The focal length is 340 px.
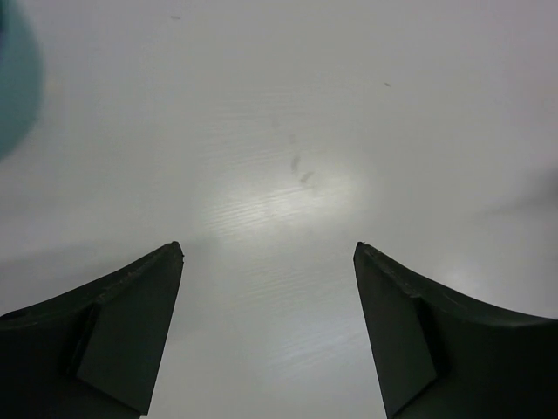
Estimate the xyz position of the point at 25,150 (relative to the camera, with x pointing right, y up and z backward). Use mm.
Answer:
(-183, 42, -241)

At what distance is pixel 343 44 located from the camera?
343 mm

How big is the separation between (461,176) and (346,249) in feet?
0.580

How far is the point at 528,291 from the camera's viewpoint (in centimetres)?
43.3

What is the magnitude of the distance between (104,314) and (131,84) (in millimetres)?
234

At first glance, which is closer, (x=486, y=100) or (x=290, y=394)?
(x=290, y=394)

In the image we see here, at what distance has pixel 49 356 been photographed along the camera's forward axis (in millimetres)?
66

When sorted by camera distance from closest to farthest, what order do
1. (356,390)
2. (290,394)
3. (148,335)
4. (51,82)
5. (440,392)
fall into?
(440,392) < (148,335) < (51,82) < (290,394) < (356,390)

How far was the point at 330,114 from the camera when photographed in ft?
1.097

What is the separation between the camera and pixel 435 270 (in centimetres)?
37.6

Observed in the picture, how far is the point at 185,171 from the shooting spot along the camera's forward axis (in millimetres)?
281

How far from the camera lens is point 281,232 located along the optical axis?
0.310 metres

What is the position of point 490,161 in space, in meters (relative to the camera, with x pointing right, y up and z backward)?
(0.256, 0.060, -0.416)

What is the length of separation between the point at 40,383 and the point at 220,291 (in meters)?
0.227

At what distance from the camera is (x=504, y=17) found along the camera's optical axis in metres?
0.435

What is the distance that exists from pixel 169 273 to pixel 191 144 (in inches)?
6.75

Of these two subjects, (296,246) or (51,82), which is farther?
(296,246)
